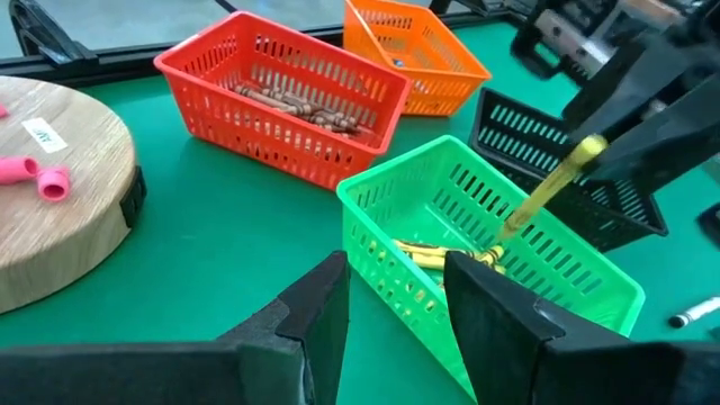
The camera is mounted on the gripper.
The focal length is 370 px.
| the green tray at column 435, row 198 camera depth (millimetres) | 282 |
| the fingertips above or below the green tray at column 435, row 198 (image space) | below |
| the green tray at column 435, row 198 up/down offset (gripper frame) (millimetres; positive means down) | 37 |
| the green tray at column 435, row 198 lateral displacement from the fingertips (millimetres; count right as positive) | 46 |
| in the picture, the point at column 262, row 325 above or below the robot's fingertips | below |
